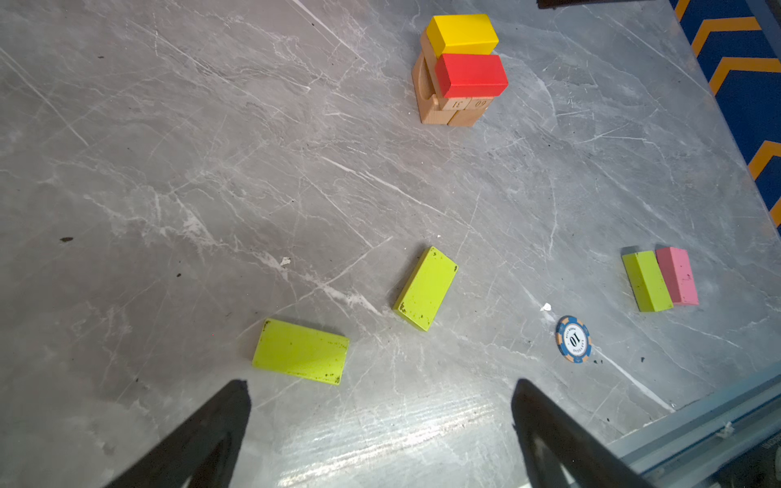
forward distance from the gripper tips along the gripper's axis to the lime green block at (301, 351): 3 in.
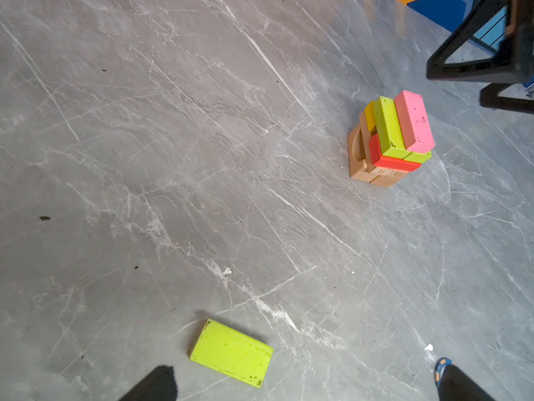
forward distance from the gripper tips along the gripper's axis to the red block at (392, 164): 9 in.
